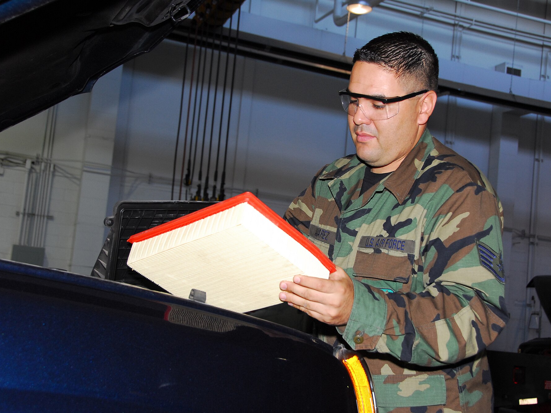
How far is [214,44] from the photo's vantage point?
22.6 feet

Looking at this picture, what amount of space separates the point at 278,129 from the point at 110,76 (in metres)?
2.41

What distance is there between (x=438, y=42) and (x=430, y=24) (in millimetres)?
303

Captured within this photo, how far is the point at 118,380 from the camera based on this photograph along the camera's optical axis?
710 mm

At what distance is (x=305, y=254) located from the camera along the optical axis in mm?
962

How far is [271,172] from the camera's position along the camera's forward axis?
25.5 feet

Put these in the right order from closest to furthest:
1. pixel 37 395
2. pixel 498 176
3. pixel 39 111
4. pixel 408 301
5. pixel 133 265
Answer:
pixel 37 395, pixel 133 265, pixel 408 301, pixel 39 111, pixel 498 176

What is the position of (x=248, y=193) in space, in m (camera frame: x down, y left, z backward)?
(-0.02, 0.04, -0.86)

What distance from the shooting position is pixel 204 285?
105 centimetres

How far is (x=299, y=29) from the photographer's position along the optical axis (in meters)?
7.18

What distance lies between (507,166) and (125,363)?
898cm

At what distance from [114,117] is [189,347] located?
256 inches

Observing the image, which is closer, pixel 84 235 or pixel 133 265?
pixel 133 265

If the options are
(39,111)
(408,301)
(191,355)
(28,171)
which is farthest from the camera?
(28,171)

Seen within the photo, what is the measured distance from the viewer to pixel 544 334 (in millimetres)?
8732

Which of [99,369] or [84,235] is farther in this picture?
[84,235]

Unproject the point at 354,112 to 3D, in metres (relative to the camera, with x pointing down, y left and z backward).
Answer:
(-0.27, -0.23, -1.56)

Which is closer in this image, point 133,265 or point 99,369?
point 99,369

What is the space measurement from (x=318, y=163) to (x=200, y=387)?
7.35 meters

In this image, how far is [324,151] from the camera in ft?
26.4

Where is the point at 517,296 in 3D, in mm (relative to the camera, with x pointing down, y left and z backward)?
(1444, -3897, -8599)

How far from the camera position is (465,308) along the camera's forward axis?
1212mm

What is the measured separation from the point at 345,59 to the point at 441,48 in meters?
2.53
